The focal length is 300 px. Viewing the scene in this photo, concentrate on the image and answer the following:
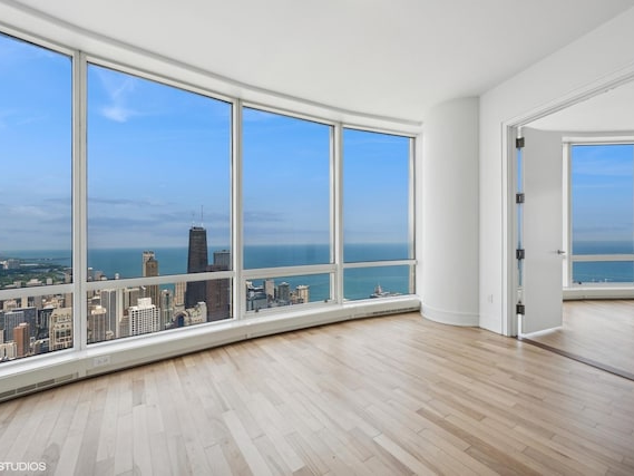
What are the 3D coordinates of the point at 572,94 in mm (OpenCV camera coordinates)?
(2433, -1372, 2897)

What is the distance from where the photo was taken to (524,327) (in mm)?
3663

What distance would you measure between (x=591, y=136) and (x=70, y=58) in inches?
298

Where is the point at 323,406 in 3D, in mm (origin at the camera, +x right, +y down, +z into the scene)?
(46, 1218, 2158)

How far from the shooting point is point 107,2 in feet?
7.35

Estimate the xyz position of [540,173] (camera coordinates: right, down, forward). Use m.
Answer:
(2.80, -0.81, 3.79)

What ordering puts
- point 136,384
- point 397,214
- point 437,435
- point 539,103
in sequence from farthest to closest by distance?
point 397,214 → point 539,103 → point 136,384 → point 437,435

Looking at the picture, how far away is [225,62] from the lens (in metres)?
3.05

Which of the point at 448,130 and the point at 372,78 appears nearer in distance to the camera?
the point at 372,78

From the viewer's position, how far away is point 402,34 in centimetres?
265

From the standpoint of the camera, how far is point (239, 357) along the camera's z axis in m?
3.09

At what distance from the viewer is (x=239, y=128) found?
372 cm

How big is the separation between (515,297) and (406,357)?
1.69 m

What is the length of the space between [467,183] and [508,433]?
305 centimetres

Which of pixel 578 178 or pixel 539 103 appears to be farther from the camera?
pixel 578 178

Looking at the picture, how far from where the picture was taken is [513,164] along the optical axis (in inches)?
144

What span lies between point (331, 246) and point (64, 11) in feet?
12.2

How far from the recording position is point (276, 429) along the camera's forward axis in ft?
6.23

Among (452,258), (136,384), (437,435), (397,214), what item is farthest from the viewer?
(397,214)

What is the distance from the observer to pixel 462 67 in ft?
10.7

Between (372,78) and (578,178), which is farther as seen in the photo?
(578,178)

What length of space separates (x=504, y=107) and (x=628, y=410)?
3.17m

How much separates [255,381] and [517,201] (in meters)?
3.60
